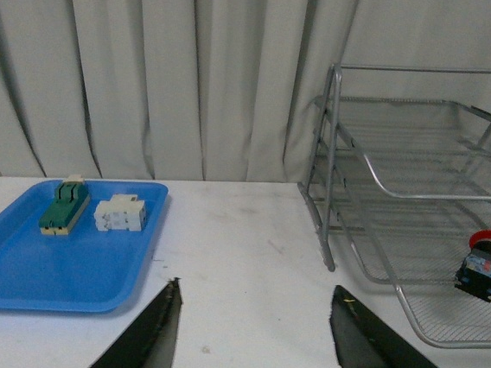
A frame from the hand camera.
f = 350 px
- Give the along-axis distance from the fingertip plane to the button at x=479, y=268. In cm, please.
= 18.2
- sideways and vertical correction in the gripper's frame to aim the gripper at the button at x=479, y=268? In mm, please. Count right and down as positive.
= 244, 145
